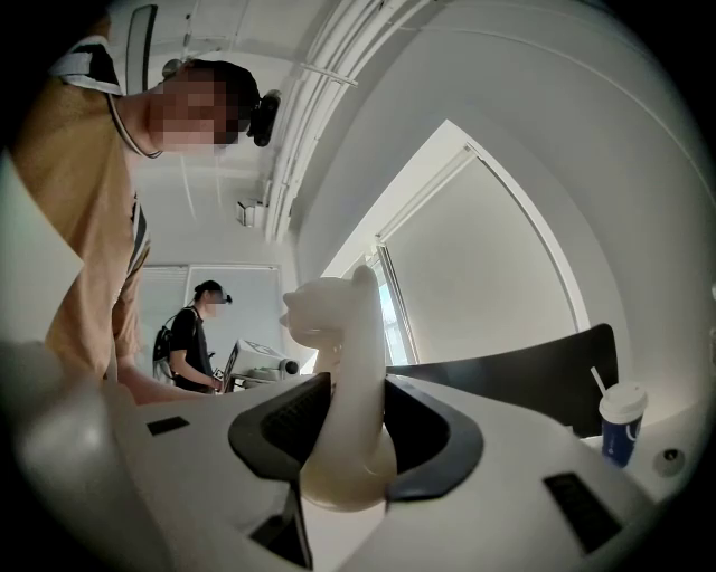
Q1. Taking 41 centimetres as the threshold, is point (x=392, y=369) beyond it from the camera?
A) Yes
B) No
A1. A)

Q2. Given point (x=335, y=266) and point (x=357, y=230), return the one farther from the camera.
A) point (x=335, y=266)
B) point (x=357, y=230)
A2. A)

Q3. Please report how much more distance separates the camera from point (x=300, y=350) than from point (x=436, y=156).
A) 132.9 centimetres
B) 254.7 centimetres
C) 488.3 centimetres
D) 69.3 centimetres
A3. A)

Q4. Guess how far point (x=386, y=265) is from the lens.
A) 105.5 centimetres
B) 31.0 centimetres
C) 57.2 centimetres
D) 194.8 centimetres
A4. A)

